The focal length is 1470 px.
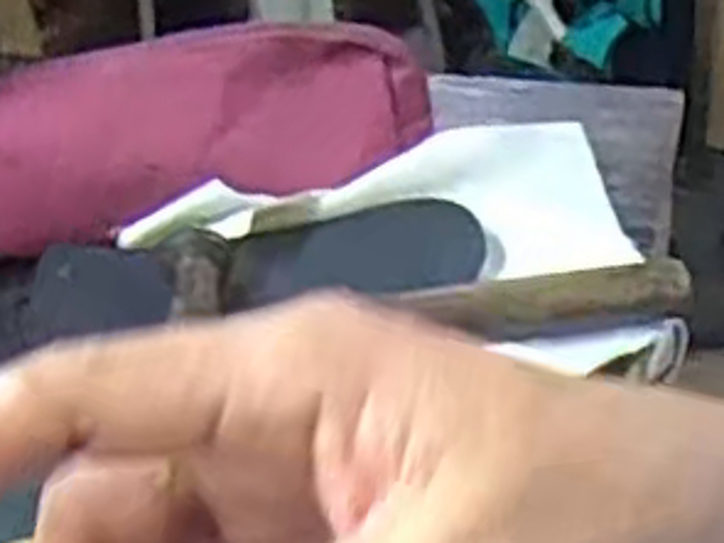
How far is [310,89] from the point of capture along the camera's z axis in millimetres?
594

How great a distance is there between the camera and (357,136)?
0.60m

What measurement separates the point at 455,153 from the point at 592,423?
1.178ft

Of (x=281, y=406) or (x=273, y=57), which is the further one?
(x=273, y=57)

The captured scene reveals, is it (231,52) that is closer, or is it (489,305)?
(489,305)

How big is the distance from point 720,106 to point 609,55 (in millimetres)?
203

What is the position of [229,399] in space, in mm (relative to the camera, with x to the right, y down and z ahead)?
(-21, 21, 239)

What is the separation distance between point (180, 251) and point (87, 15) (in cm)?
207.3

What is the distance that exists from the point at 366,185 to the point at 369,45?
59 mm

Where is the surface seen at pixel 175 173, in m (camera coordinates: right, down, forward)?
(-0.074, -0.039, 0.591)

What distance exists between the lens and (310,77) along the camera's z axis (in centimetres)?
59.4

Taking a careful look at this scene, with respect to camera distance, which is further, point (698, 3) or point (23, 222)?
point (698, 3)

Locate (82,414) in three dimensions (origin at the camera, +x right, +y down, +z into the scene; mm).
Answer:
(-44, 22, 234)

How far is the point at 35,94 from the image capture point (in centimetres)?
59.2

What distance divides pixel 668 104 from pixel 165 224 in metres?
0.23

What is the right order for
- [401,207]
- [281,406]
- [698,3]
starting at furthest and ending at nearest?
[698,3], [401,207], [281,406]

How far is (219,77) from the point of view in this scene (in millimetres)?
589

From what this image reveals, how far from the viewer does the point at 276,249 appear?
22.70 inches

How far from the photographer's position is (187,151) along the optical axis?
1.936 feet

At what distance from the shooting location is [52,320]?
0.55 m

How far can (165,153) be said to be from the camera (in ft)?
1.93

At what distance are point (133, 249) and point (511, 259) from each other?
0.15 meters

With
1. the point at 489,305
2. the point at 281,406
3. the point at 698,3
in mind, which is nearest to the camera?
the point at 281,406
